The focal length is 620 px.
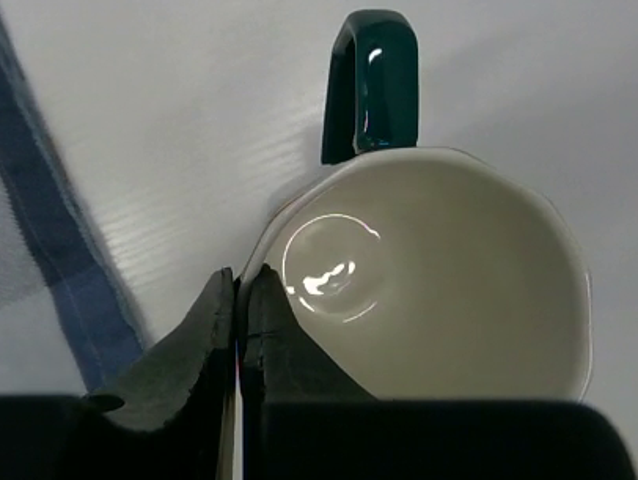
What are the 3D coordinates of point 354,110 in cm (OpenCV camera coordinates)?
(0.9, -3.2, 15.4)

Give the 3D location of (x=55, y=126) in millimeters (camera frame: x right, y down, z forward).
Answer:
(-122, -52, 276)

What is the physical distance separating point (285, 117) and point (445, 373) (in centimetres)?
15.3

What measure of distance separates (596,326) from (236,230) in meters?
0.176

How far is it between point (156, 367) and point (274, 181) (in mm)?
205

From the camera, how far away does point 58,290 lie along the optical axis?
10.98 inches

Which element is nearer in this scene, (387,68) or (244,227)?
(387,68)

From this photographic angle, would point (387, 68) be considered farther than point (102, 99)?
No

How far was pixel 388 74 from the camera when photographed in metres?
0.152

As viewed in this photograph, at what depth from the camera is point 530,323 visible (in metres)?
0.166

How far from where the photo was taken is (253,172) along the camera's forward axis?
0.287 m

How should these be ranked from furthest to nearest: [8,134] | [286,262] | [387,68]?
[8,134]
[286,262]
[387,68]

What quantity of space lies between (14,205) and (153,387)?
231 millimetres

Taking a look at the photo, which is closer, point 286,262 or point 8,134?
point 286,262

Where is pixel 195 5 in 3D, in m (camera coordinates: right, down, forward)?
(-0.058, -0.109, 0.281)

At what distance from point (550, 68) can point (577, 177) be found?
0.053 metres

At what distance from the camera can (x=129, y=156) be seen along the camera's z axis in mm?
281

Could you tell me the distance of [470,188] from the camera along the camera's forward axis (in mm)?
159

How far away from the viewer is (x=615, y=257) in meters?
0.304

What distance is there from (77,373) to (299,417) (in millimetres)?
276

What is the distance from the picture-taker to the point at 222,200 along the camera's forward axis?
0.938ft

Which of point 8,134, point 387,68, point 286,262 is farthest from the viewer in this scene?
point 8,134

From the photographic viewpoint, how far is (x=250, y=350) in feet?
0.313
